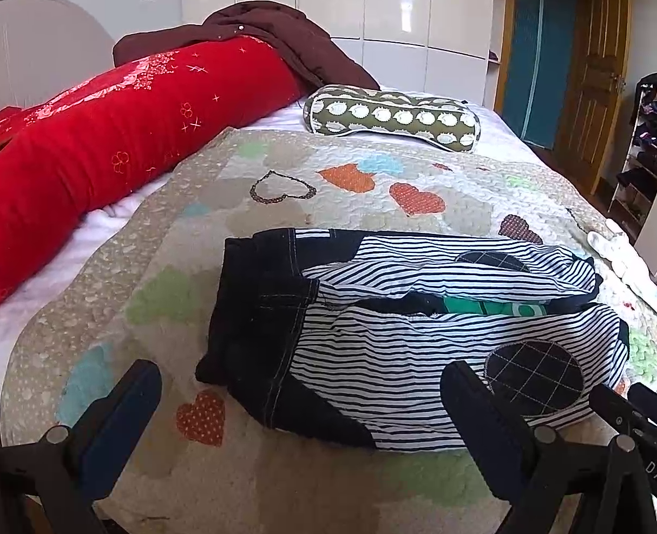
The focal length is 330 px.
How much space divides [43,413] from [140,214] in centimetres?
31.5

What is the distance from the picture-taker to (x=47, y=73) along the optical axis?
2.791 ft

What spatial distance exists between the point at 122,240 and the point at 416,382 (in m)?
0.386

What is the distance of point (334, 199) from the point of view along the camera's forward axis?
0.485 m

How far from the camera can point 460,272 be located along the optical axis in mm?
310

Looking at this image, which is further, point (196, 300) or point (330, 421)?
point (196, 300)

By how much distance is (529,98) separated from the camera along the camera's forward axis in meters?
2.449

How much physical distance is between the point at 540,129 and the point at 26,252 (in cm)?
367.2

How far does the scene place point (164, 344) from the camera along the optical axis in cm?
26.5

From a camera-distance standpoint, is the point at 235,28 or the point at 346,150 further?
the point at 235,28

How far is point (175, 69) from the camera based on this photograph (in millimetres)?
517

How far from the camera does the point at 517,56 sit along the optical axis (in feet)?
7.241

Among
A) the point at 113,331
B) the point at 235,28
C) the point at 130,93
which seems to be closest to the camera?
the point at 113,331

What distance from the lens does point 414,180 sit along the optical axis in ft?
1.762

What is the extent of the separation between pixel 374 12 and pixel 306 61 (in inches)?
51.57

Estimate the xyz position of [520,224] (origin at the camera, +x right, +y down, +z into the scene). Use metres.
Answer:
(0.304, -0.065, 0.458)

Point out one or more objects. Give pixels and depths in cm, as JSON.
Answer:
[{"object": "quilt", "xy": [223, 484], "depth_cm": 18.2}, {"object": "brown blanket", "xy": [271, 30], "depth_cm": 75.8}, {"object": "red bolster", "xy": [86, 170], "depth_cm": 36.7}, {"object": "green patterned pillow", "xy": [389, 116], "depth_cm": 68.5}, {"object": "pants", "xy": [401, 333], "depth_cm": 28.5}]

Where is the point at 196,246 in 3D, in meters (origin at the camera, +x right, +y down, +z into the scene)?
(-0.158, -0.024, 0.375)
